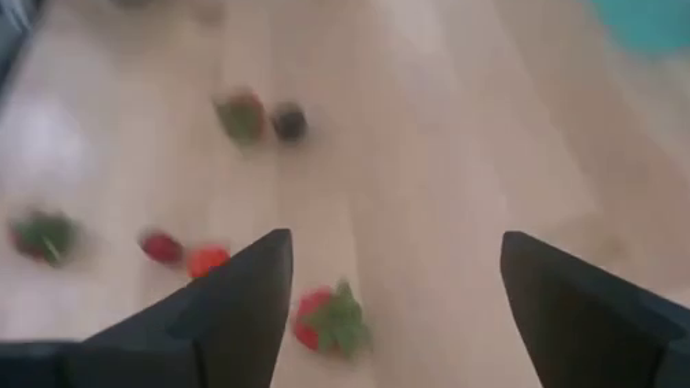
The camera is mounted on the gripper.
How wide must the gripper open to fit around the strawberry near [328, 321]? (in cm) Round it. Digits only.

4

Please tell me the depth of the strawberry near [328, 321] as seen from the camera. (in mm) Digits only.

217

